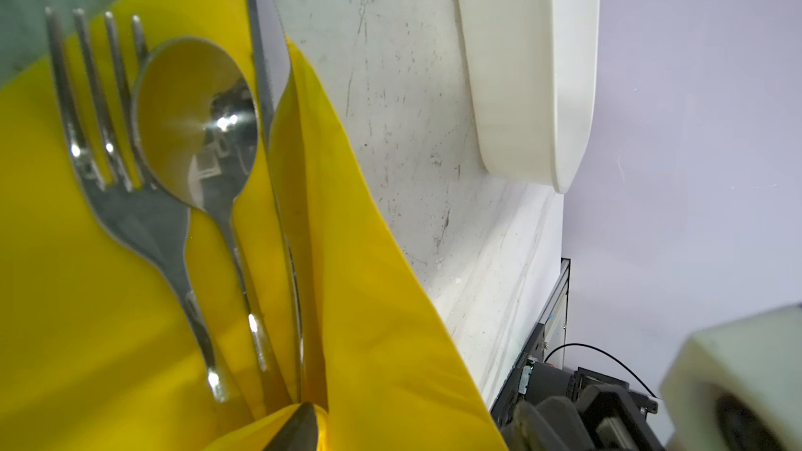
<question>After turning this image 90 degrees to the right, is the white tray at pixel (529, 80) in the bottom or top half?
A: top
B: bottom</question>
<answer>B</answer>
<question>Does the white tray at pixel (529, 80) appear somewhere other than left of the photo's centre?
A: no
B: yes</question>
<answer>B</answer>
